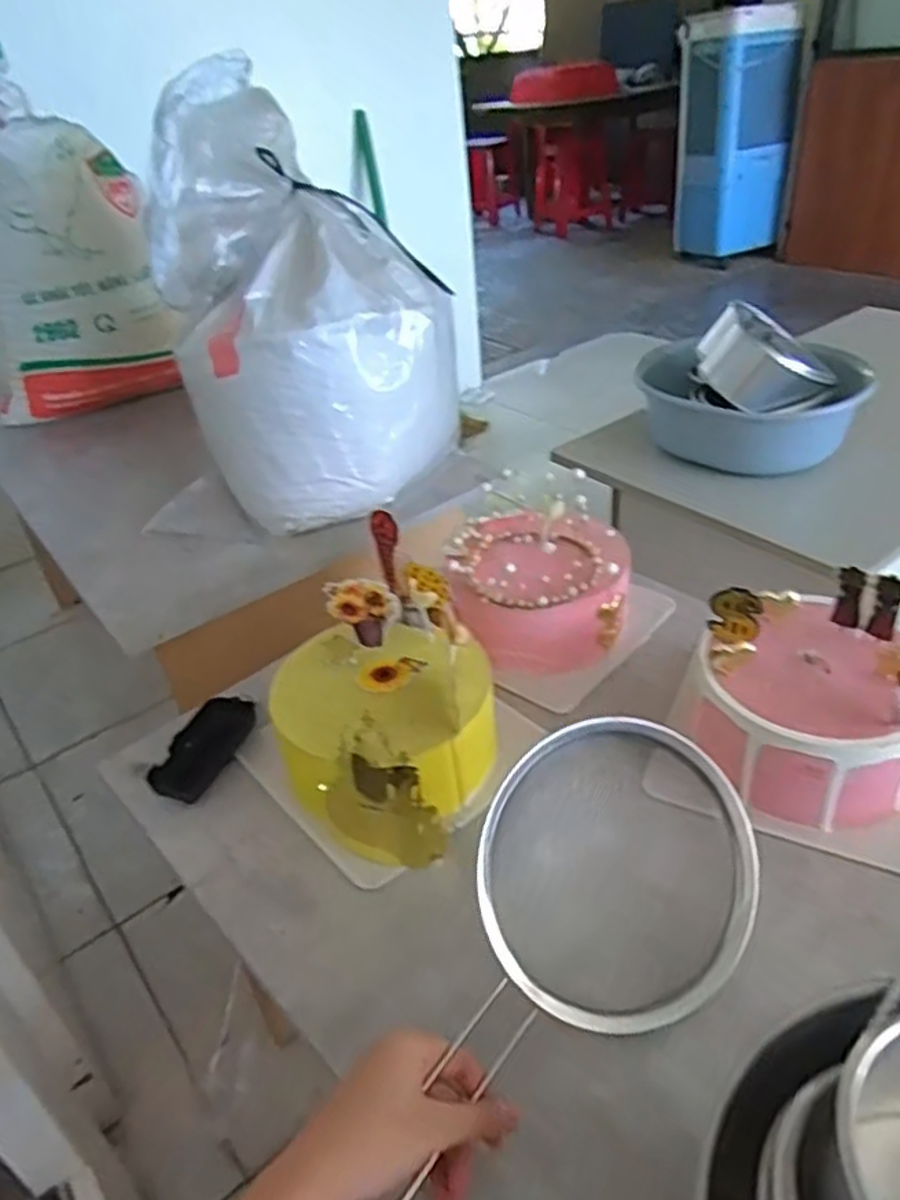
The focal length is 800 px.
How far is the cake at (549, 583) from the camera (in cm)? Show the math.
Edge pixels: (446, 575), (631, 575)
True span ~ 18.1 cm
Apparent span = 631 - 446 = 185 px
Distance from the camera = focal length * true span / apparent span = 800 * 18.1 / 185 = 78.3 cm
